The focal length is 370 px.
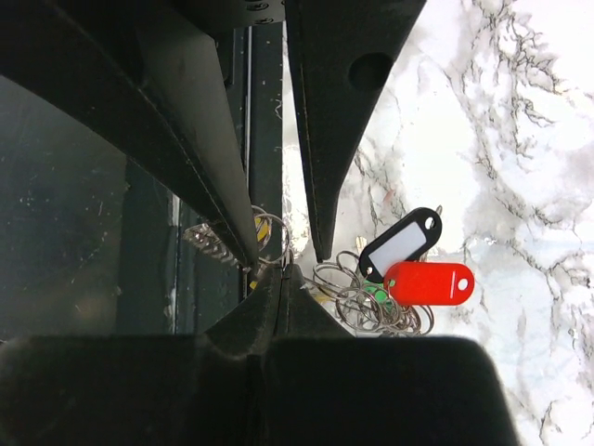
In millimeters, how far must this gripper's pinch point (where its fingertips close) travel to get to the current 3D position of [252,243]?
27

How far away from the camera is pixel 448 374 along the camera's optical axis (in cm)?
3.1

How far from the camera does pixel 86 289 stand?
0.355 meters

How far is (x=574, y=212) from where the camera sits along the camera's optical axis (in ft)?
0.875

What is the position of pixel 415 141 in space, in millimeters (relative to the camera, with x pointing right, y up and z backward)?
(96, 69, -302)

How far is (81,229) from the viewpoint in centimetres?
36.7

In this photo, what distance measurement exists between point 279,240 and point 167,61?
25.3 centimetres

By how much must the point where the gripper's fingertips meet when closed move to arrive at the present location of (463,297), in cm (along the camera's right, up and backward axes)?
(9.1, -1.8, -3.8)

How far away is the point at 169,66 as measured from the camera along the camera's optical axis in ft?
0.225

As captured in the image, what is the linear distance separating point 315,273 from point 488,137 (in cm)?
17.6

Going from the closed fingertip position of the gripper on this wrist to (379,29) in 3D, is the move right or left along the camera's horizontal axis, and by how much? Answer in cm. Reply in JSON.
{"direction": "right", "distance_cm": 1.8}

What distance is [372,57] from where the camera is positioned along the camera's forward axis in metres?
0.061

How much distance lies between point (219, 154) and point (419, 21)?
0.299 meters

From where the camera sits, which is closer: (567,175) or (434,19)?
(567,175)

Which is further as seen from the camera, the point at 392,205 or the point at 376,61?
the point at 392,205

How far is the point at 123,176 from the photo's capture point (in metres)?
0.364

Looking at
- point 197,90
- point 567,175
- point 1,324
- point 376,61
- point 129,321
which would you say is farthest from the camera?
point 1,324

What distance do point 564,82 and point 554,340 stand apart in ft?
0.646

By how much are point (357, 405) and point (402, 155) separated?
0.964 feet

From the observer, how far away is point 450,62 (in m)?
0.305

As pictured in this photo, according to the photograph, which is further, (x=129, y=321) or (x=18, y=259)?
(x=18, y=259)

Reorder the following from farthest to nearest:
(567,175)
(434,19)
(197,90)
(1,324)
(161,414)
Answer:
1. (1,324)
2. (434,19)
3. (567,175)
4. (197,90)
5. (161,414)

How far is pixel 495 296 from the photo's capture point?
271mm

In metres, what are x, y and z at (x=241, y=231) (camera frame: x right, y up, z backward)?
(-0.018, -0.002, -0.114)

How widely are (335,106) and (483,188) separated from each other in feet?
0.831

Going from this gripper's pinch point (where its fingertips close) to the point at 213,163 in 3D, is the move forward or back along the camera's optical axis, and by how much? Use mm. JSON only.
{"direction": "back", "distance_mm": 58}

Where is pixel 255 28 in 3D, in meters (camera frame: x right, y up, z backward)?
(-0.043, 0.195, -0.359)
